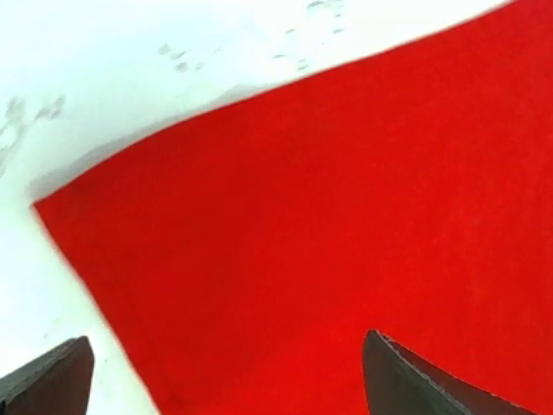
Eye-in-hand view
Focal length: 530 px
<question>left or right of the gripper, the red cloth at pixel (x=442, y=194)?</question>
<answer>right</answer>
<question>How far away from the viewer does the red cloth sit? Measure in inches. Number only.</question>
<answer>12.3</answer>
